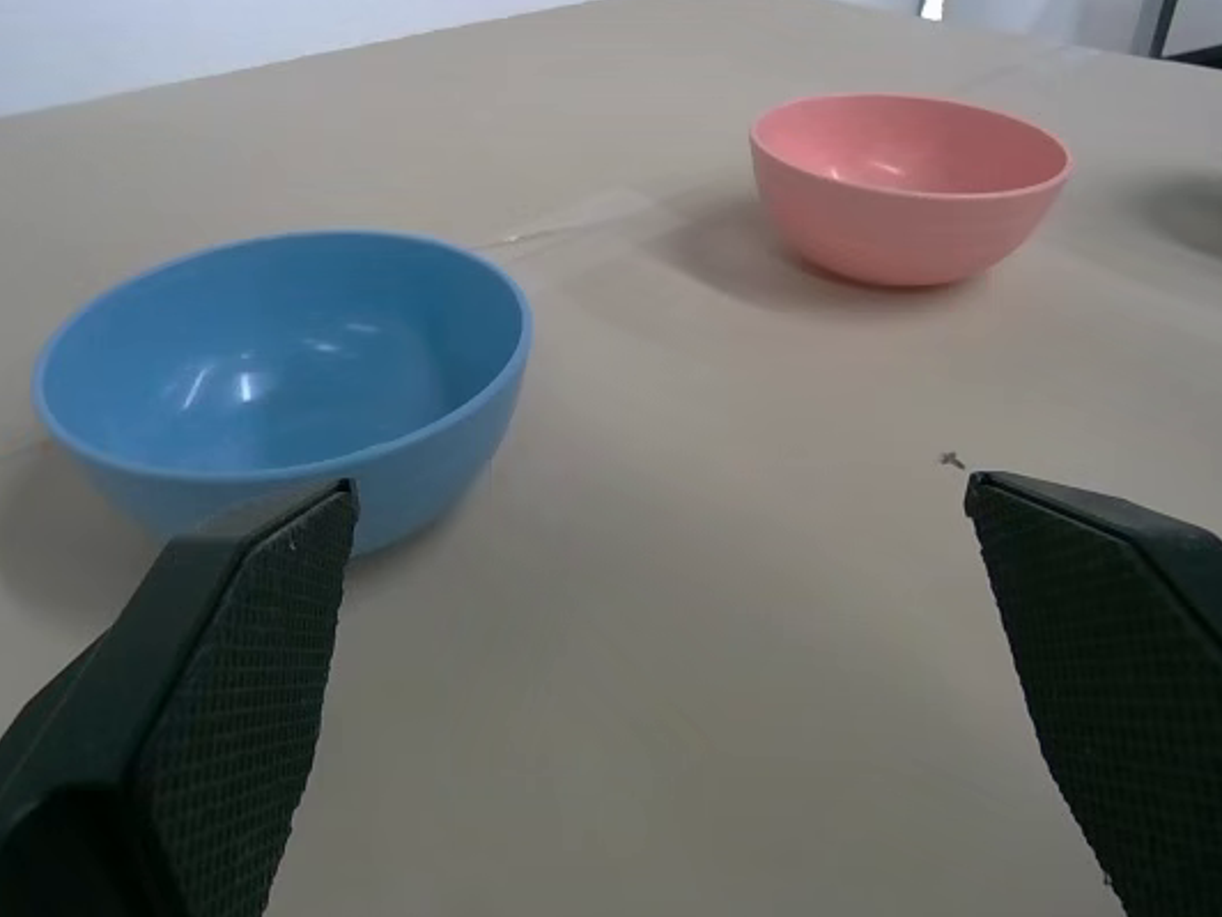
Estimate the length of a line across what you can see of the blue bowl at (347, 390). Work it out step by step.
Real span: about 12.8 cm
Edge pixels: (40, 358), (513, 408)
Span in the image = sqrt((513 - 40)^2 + (408 - 358)^2) = 476 px
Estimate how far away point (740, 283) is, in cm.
38.6
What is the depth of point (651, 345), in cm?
34.5
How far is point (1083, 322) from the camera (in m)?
0.36
